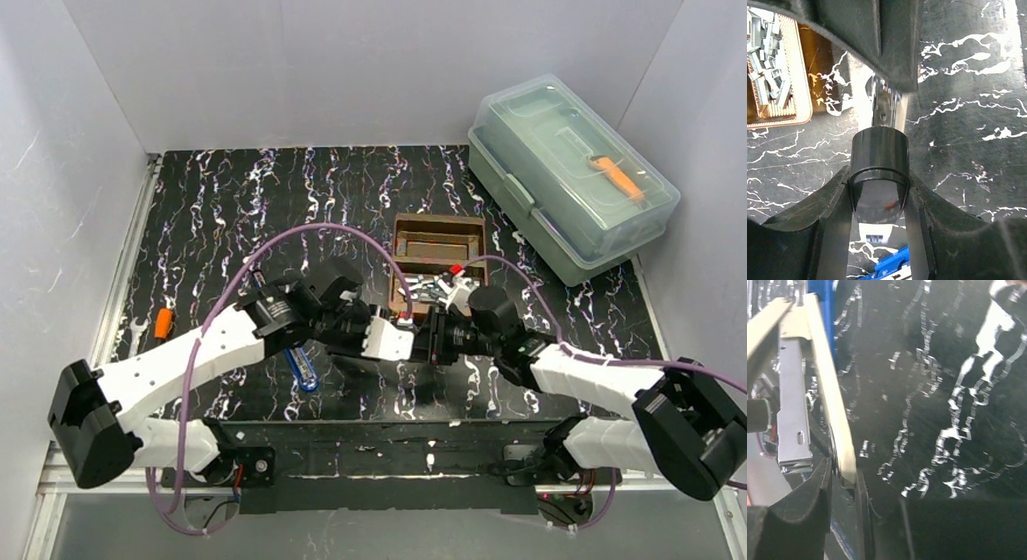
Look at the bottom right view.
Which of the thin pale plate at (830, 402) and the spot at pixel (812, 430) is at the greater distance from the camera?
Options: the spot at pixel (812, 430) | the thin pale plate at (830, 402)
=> the spot at pixel (812, 430)
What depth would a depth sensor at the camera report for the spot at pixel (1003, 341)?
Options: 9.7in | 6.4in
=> 6.4in
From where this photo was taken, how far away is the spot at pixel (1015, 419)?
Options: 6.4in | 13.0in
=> 6.4in
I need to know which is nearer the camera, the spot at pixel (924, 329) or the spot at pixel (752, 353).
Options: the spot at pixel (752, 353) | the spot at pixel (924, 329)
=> the spot at pixel (752, 353)
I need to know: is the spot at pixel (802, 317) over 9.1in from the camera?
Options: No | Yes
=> No
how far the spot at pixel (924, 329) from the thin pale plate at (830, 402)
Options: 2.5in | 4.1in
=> 4.1in
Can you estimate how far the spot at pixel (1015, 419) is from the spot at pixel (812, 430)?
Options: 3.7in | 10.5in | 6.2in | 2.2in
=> 10.5in
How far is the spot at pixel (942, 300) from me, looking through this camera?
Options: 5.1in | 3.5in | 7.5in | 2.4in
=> 7.5in
